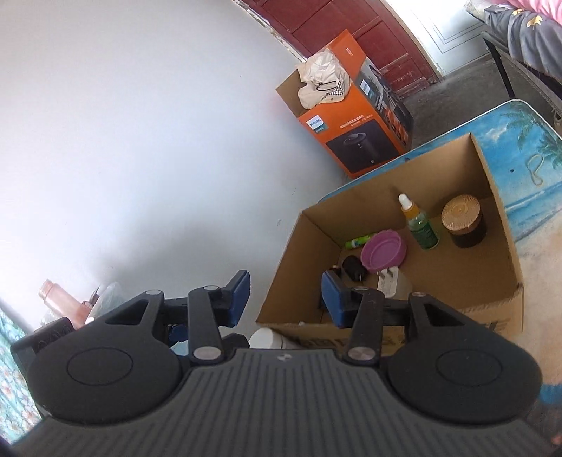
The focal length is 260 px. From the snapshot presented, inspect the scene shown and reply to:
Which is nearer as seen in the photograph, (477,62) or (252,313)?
(252,313)

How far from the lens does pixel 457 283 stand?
10.44 inches

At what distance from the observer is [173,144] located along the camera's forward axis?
3.293 ft

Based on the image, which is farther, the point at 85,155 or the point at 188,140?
the point at 188,140

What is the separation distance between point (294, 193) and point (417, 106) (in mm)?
1098

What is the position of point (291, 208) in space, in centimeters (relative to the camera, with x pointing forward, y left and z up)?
(133.4, -3.6, 3.7)

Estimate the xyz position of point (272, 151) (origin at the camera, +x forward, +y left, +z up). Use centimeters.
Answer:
(135.3, 6.6, 34.1)

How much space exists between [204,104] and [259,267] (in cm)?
81.0

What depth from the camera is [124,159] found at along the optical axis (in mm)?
850

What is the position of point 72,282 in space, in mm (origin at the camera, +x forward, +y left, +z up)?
(626, 689, -213)

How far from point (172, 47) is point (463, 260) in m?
1.509

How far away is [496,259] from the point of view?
0.237m

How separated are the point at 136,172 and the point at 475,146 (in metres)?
1.010

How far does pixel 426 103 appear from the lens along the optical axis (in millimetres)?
1474

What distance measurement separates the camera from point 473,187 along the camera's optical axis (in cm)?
29.7

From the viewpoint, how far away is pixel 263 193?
1.246 m

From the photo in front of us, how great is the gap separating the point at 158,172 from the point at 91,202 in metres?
0.296

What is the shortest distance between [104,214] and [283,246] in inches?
31.30

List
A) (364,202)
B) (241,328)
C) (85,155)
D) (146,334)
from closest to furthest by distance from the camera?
(146,334), (364,202), (85,155), (241,328)

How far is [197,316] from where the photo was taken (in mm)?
75

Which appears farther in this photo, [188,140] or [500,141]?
[188,140]

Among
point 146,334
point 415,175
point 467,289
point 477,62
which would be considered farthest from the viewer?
point 477,62

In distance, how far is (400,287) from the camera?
290 millimetres
